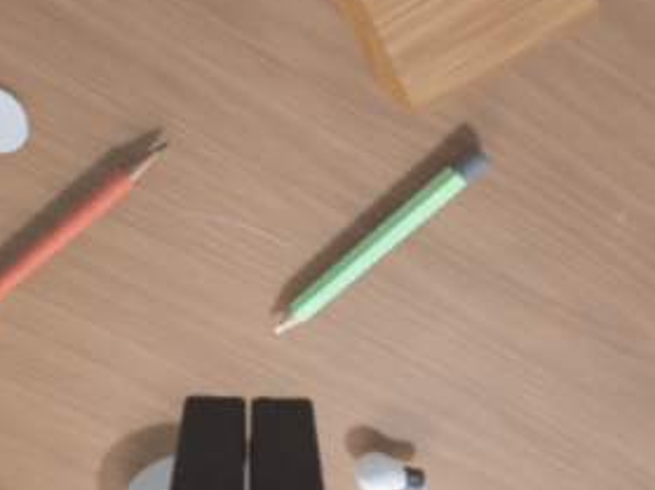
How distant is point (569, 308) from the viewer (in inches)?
10.37

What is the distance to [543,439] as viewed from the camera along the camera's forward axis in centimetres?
30.0

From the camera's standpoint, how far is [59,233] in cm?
20.4

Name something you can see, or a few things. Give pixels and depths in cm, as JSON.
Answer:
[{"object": "pencil", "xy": [388, 235], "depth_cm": 22.4}, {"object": "bulb", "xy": [388, 474], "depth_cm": 27.5}, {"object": "pen", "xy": [62, 230], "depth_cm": 20.4}]

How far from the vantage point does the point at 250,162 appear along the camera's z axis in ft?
0.698

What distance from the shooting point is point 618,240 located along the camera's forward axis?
9.85 inches

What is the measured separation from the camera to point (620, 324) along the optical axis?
0.271m

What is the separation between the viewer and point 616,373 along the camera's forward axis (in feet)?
0.933

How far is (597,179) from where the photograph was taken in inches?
9.30
